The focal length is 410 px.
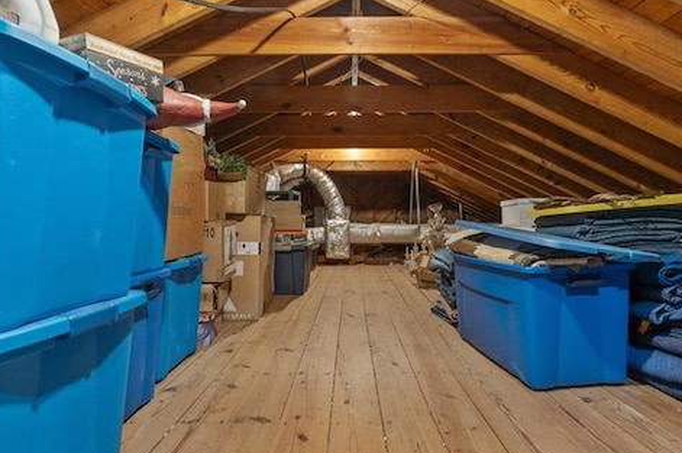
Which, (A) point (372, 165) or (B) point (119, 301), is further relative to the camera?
(A) point (372, 165)

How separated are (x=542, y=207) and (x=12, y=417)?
6.91ft

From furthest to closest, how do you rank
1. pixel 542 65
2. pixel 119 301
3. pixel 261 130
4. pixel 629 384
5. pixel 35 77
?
pixel 261 130 → pixel 542 65 → pixel 629 384 → pixel 119 301 → pixel 35 77

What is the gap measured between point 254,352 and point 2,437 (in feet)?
4.97

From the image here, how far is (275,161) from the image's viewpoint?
596 cm

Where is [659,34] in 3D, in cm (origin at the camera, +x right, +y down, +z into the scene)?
(143, -86, 171)

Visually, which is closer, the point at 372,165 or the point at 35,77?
the point at 35,77

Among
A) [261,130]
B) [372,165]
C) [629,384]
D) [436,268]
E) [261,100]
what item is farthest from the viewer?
[372,165]

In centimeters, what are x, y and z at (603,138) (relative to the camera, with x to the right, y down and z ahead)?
(172, -58, 256)

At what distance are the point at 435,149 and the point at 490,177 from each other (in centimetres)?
77

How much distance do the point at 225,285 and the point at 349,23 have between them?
179cm

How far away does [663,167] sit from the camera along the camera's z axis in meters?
2.51

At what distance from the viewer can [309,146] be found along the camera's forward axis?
4.83 meters

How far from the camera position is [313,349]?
2.21 meters

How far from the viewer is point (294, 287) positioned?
3.81 metres

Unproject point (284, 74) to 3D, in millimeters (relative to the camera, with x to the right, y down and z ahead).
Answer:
(-479, -1316, 3456)

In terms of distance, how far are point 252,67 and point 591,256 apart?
96.7 inches

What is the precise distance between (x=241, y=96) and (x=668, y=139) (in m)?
2.95

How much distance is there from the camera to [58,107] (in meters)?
0.74

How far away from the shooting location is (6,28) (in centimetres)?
60

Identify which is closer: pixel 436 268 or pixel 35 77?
pixel 35 77

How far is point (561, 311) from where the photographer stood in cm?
157

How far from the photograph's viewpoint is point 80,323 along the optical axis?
30.8 inches
